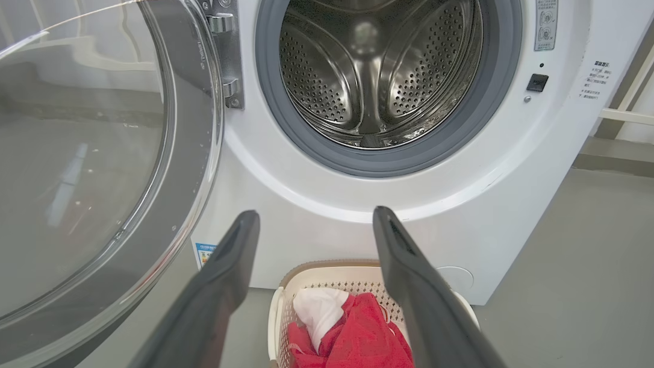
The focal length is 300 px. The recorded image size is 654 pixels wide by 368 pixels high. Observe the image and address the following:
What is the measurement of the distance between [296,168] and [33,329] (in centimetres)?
32.1

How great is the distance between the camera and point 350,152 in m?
0.43

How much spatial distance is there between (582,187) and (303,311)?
3.657ft

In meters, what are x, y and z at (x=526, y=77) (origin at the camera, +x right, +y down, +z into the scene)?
(0.250, -0.133, 0.356)

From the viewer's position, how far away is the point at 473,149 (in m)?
0.41

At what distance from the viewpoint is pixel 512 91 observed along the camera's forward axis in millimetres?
367

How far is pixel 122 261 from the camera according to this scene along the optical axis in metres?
0.23

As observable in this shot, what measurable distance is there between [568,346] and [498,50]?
1.787 feet

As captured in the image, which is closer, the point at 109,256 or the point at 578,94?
the point at 109,256

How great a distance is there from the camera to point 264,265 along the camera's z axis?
0.54 meters

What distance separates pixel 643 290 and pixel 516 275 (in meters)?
0.30

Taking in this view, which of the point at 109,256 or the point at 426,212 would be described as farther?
the point at 426,212

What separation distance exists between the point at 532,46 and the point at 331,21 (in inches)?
15.07

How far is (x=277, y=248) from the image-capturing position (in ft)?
1.67

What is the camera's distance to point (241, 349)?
1.601ft

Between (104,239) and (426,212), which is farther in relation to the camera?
(426,212)

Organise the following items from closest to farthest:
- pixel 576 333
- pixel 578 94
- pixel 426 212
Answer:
pixel 578 94 < pixel 426 212 < pixel 576 333

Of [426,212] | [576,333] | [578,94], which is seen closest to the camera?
[578,94]

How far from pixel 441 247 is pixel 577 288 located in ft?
1.34

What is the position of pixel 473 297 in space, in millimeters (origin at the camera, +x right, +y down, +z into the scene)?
(279, 216, 572)

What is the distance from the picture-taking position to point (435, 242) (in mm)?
494

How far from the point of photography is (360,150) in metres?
0.44

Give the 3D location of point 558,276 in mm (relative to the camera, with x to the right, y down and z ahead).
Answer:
(526, 210, 671)
